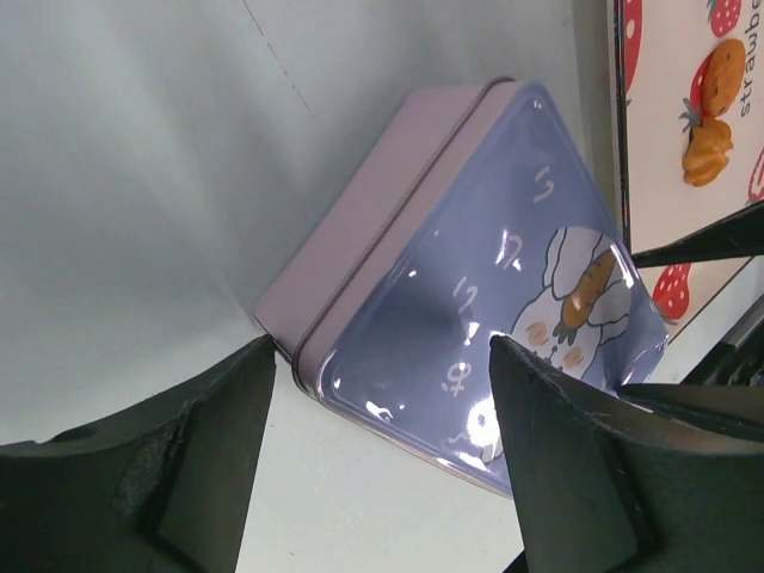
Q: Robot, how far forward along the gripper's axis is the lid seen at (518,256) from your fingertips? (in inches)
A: 1.1 inches or so.
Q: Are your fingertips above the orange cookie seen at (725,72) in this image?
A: No.
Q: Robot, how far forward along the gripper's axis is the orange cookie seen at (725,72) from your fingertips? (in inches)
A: Roughly 7.7 inches ahead of the tips.
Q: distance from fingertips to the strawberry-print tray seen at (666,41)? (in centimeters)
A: roughly 23.4 centimeters
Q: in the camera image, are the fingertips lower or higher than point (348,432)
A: In the camera image, the fingertips appear higher than point (348,432).
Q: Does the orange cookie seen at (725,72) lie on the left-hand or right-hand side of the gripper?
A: Right!
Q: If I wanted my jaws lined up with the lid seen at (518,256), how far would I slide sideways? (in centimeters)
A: That's 4.7 centimeters right.
